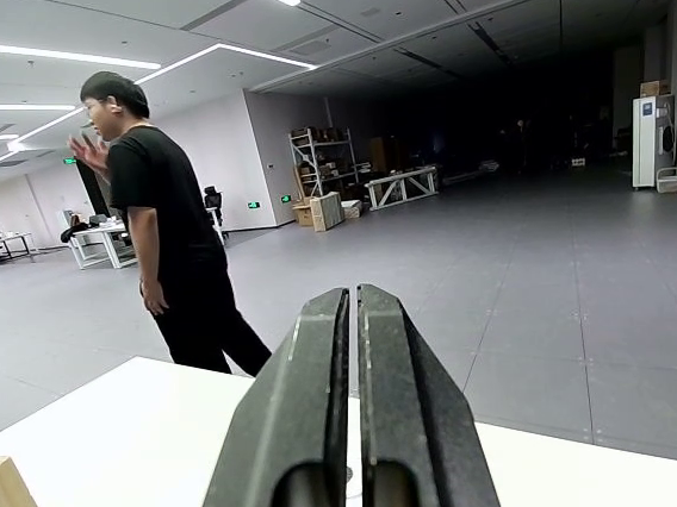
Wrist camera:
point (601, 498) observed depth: 337 millimeters.
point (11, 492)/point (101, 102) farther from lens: Point (101, 102).
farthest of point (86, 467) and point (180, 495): Point (86, 467).
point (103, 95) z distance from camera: 1236 millimeters.
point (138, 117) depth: 1306 millimeters.
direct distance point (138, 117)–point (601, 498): 1535 millimeters.
